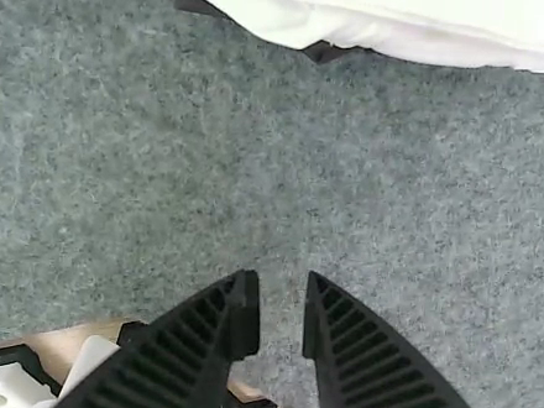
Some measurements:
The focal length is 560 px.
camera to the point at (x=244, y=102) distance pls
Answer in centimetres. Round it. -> Somewhere near 22 centimetres.
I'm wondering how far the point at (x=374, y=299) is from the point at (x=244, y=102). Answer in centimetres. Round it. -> Just about 10 centimetres.
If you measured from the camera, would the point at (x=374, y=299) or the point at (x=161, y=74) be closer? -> Going with the point at (x=161, y=74).
